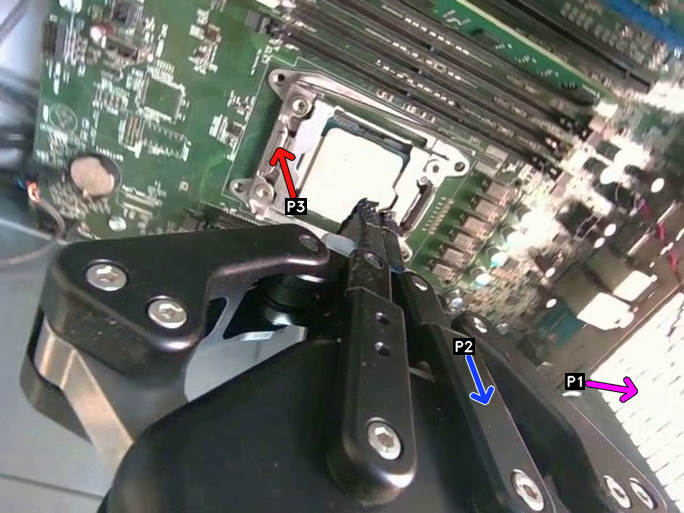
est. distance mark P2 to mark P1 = 0.177 m
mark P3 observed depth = 0.196 m
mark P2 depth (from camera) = 0.079 m
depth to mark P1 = 0.206 m
